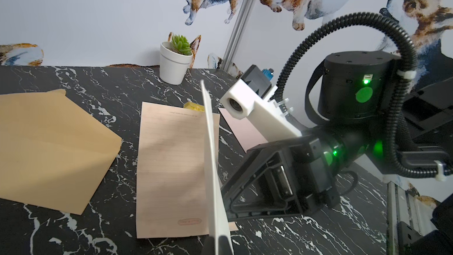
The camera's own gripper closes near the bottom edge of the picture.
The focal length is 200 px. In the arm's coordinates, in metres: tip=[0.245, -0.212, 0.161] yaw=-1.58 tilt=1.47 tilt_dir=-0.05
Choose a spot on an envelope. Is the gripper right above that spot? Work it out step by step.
Envelope: at (31, 151)
Where the gripper would land: below the picture
Offset right in the picture ~ -0.211 m
Offset up in the picture ~ 0.156 m
Picture right, in the arm's axes = (cos(yaw), sin(yaw)) = (cos(-1.58), sin(-1.58)) = (-0.009, -1.000)
Picture up, in the arm's axes = (-sin(yaw), cos(yaw)) = (1.000, -0.009)
Move = offset right * picture right + offset up * picture up = -0.211 * (-0.009, -1.000) + 0.156 * (1.000, -0.009) = (0.158, 0.210) m
Target = tip + move = (0.245, -0.212) + (0.158, 0.210) = (0.403, -0.002) m
Length of the move = sqrt(0.158**2 + 0.210**2) = 0.263 m
Lined up (within 0.02 m)? 0.263 >= 0.02, so no
